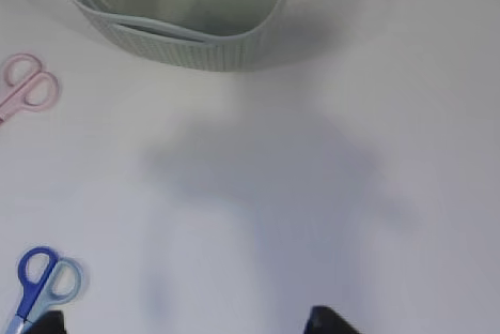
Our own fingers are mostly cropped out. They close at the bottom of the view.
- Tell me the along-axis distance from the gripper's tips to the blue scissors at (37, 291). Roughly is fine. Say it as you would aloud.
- two hundred forty-nine millimetres
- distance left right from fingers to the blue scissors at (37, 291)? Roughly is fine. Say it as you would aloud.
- left by one hundred eight millimetres
